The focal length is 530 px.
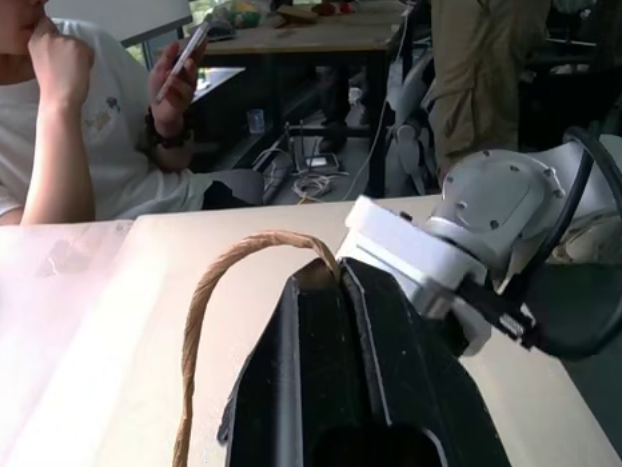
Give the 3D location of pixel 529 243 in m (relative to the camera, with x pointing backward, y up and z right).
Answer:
(-0.249, -0.005, 0.101)

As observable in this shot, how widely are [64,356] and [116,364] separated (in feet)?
0.160

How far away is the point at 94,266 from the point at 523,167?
439 mm

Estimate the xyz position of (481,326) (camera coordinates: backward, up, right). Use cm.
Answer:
(-22.7, -4.0, 7.2)

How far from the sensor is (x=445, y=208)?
0.247 m

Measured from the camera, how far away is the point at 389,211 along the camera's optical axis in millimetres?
228

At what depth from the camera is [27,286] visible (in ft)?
1.683

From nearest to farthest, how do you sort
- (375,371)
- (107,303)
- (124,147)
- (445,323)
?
(375,371) → (445,323) → (107,303) → (124,147)

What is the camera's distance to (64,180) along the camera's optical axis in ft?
2.214

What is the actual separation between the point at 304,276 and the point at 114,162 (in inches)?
34.05

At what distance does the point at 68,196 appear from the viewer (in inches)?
26.58

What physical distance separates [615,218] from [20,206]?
2.381 feet

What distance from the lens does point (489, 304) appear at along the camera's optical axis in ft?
0.696

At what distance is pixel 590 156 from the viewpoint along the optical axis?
0.242 metres

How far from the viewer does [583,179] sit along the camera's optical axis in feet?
0.782

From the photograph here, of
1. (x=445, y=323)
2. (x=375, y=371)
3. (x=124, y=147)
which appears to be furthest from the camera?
(x=124, y=147)

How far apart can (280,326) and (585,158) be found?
21.5cm

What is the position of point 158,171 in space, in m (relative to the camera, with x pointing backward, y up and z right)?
(-0.953, 0.112, -0.278)

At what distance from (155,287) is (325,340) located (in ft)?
1.494

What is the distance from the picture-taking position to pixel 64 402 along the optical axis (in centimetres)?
37.5

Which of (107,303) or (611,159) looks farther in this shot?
(107,303)

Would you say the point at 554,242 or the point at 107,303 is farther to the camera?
the point at 107,303

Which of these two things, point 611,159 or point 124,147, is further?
point 124,147
